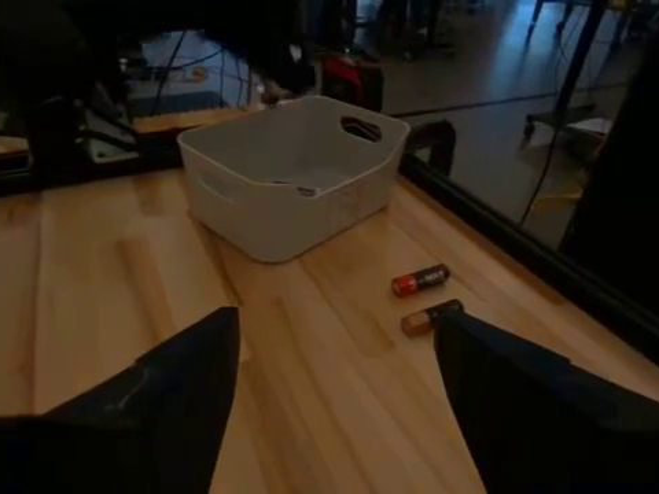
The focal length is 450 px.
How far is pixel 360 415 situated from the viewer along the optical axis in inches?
10.54

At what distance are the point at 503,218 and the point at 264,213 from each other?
22.8 centimetres

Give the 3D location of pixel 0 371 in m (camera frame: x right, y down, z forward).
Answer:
(-0.214, 0.081, 0.271)

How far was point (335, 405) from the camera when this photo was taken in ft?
0.89

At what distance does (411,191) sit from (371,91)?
245.9cm

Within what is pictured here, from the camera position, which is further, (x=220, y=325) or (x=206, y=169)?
(x=206, y=169)

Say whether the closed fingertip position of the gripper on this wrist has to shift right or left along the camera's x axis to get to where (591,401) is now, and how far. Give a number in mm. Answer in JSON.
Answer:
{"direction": "right", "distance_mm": 34}

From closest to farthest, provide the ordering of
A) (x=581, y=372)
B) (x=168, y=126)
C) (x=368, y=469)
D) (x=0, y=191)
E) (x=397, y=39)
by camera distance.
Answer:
(x=581, y=372) → (x=368, y=469) → (x=0, y=191) → (x=168, y=126) → (x=397, y=39)

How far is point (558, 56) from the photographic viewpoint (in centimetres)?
438.9

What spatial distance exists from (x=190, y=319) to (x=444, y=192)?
0.967ft

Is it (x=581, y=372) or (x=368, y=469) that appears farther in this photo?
(x=368, y=469)

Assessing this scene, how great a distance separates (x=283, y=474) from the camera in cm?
23.4

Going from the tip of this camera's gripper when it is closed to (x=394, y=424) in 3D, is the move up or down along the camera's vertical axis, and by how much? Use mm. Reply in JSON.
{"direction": "down", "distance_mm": 85}

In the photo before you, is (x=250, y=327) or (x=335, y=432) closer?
(x=335, y=432)

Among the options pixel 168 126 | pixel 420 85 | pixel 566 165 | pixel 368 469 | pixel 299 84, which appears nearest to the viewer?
pixel 368 469

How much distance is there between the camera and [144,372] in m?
0.07

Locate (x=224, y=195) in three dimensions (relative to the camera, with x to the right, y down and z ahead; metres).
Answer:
(-0.089, -0.043, 0.369)

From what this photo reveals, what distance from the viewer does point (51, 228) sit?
402 millimetres

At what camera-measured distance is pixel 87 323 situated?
310 millimetres

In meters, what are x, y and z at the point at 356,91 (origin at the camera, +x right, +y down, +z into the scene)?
(0.160, -0.965, 2.775)

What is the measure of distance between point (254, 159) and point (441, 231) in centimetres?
20.5

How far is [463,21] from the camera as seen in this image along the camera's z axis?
207.38 inches

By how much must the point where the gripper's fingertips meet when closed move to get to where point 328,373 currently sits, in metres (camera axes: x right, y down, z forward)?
(-0.003, 0.064, 0.181)

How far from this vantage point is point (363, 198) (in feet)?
1.38

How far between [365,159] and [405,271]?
15.7 centimetres

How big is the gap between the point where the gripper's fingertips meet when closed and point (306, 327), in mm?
218

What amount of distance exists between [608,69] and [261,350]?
3.89 metres
